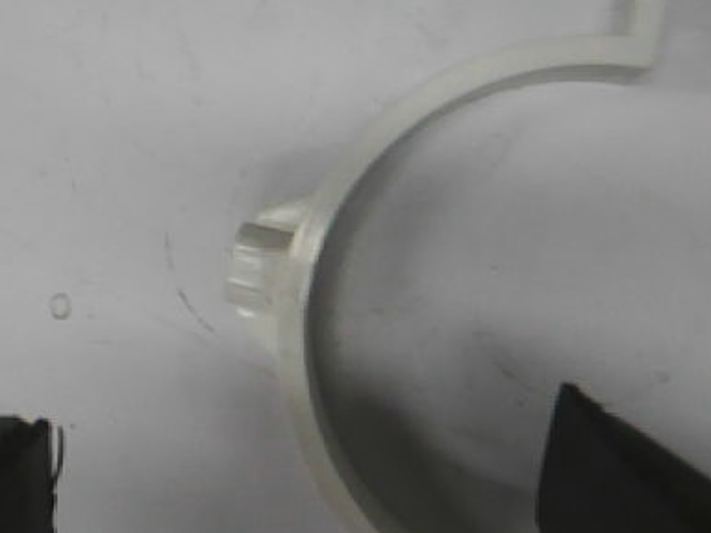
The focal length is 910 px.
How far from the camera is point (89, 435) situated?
7.91 inches

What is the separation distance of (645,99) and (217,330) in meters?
0.103

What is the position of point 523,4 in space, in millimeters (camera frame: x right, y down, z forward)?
(35, -55, 196)

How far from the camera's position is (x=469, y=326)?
19.8 centimetres

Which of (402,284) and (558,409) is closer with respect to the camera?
(558,409)

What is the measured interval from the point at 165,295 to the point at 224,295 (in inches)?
0.53

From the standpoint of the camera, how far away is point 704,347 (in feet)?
0.643

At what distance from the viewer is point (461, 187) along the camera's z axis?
19.7 centimetres

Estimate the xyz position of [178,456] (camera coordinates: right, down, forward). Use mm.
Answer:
(-39, 42, 200)

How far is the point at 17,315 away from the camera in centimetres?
20.1

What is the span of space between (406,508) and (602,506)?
0.318ft

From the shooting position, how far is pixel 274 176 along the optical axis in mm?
198

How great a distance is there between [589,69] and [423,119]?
0.118 feet

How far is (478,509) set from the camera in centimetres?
19.9

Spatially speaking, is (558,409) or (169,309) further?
(169,309)

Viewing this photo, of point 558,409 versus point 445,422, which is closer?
point 558,409

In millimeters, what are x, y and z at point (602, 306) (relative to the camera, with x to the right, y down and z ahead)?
(52, 8, 196)

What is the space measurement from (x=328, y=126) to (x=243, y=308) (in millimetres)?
44

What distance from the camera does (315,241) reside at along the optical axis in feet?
0.599

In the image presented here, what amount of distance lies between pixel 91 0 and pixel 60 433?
0.097 m

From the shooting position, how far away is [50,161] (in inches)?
7.86
